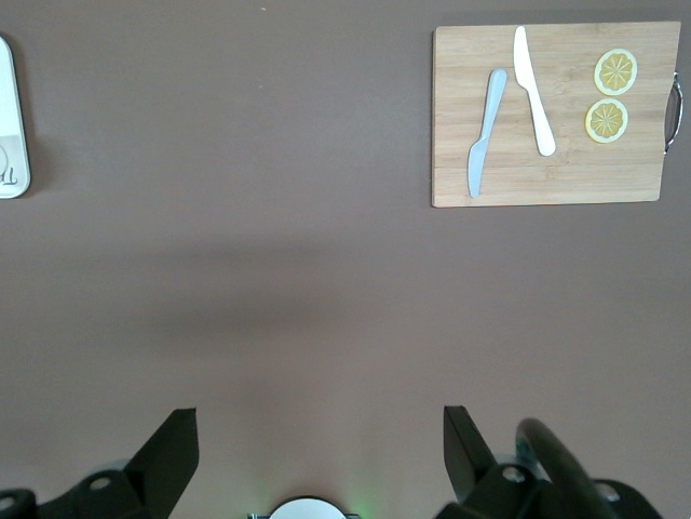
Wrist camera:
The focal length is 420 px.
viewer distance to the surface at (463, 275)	63.5 centimetres
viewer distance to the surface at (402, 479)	70.7 centimetres
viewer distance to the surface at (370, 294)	63.8 centimetres
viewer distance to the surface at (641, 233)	62.6 centimetres
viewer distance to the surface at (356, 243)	62.2 centimetres
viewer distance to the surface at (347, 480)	70.5 centimetres
